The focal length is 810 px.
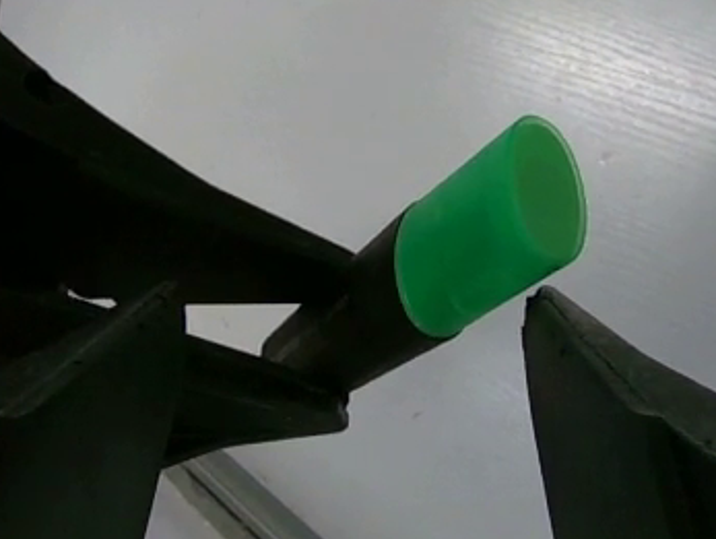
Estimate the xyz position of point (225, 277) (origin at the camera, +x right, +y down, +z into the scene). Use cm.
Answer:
(-2.9, 0.2, 18.4)

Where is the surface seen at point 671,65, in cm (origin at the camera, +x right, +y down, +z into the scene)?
(13.7, -8.9, 34.3)

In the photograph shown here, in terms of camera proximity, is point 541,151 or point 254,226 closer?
point 541,151

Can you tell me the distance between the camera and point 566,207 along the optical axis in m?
0.122

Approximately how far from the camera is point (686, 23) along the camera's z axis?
337mm

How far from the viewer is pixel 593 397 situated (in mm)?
98

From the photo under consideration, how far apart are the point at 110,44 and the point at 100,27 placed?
0.067 feet

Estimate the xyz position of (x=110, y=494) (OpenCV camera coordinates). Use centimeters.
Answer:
(-3.3, 3.0, 11.2)

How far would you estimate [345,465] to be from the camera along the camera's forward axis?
19.36 inches

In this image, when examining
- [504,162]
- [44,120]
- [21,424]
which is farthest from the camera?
[44,120]

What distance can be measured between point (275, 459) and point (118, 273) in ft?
1.204

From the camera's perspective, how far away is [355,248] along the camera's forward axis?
0.472m

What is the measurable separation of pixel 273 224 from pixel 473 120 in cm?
25.8

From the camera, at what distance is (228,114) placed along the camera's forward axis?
53.8 cm

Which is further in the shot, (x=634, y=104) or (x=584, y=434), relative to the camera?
(x=634, y=104)

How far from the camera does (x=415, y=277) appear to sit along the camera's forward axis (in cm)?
13.6

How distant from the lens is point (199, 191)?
0.171 meters

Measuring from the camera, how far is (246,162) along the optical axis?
0.529m

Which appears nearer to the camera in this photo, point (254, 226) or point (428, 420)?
point (254, 226)

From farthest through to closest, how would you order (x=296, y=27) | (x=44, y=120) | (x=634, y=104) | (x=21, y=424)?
(x=296, y=27) > (x=634, y=104) > (x=44, y=120) > (x=21, y=424)

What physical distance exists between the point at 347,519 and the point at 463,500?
0.088 m

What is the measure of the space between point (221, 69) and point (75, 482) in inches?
18.48

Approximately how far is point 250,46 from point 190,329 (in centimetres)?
20.1
